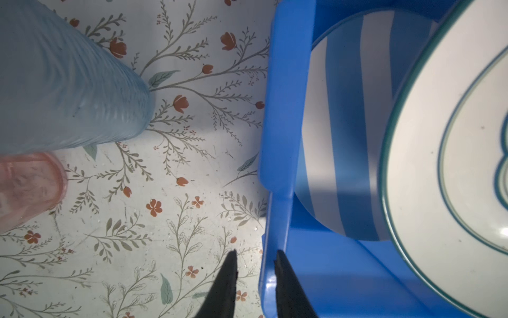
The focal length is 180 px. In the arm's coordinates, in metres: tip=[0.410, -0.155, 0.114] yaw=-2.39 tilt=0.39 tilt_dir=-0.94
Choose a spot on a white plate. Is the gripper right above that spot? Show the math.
White plate: at (443, 186)
Where the gripper would land: (247, 201)
Offset right in the image: about 0.112 m
Offset up in the image: about 0.035 m
Image right, in the arm's axes = (cos(yaw), sin(yaw)) = (cos(-2.39), sin(-2.39)) = (-0.731, -0.683)
Image up, in the arm's axes = (-sin(yaw), cos(yaw)) = (0.683, -0.731)
Move = offset right * image right + offset up * image up = 0.112 * (-0.731, -0.683) + 0.035 * (0.683, -0.731) = (-0.058, -0.102) m
Target = tip + move = (0.410, -0.155) + (-0.058, -0.102) = (0.352, -0.257) m
Length of the move = sqrt((-0.058)^2 + (-0.102)^2) = 0.117 m
Lined up (within 0.02 m)? 0.117 >= 0.02, so no
